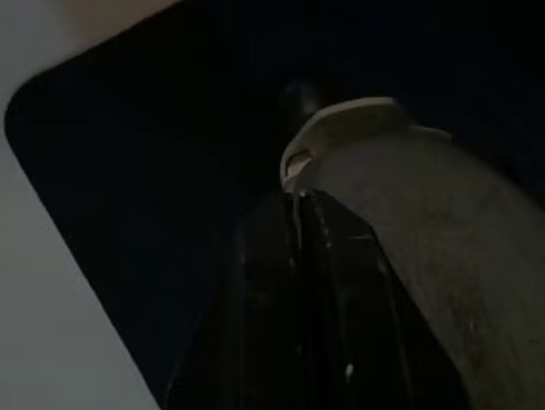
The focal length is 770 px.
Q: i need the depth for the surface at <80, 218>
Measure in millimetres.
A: about 602 mm
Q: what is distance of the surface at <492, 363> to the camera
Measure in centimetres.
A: about 10.0 cm
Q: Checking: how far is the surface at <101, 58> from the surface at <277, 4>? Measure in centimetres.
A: about 13.9 cm
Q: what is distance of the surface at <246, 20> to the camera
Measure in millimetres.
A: about 572 mm
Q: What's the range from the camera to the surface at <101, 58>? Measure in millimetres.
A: about 567 mm
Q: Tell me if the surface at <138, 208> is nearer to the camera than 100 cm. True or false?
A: true
